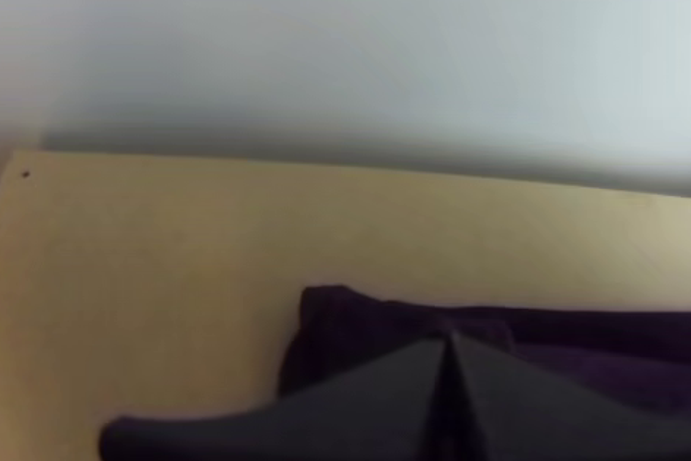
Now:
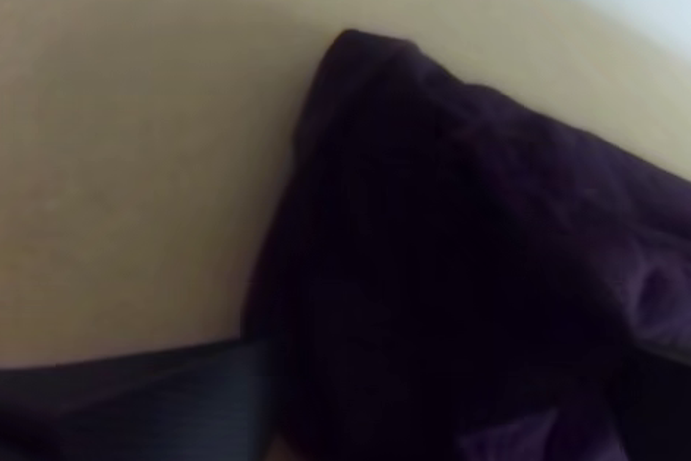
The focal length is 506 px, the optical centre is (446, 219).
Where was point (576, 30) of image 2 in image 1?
[491, 211]
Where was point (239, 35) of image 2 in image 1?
[251, 292]
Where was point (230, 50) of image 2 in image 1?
[247, 302]
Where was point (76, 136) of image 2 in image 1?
[176, 361]
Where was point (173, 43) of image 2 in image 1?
[216, 303]
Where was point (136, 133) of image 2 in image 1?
[206, 357]
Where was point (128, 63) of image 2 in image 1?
[194, 318]
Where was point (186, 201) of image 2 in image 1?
[236, 388]
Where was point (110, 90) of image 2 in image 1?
[188, 334]
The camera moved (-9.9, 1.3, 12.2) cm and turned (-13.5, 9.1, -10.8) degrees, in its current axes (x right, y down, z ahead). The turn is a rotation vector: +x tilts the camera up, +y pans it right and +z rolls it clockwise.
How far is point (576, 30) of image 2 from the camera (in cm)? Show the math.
Match in image 1: (491, 211)
Lens distortion: too large to triangulate
Estimated depth ≈ 29.1 cm
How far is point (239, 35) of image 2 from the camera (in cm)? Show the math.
Match in image 1: (251, 292)
Lens distortion: too large to triangulate
Estimated depth ≈ 15.9 cm
